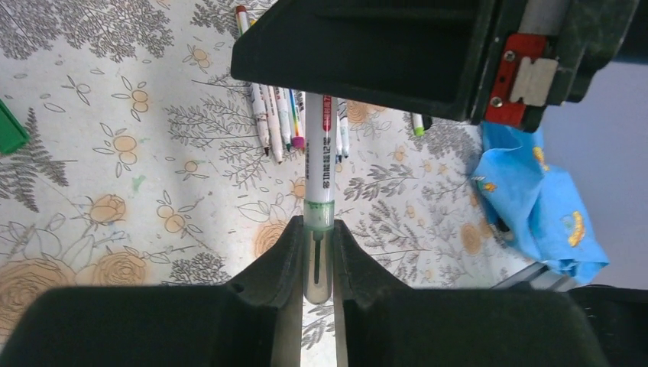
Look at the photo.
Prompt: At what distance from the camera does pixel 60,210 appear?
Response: ~18.5 centimetres

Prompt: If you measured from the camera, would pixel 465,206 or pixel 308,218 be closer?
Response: pixel 308,218

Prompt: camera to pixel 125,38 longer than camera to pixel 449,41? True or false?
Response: true

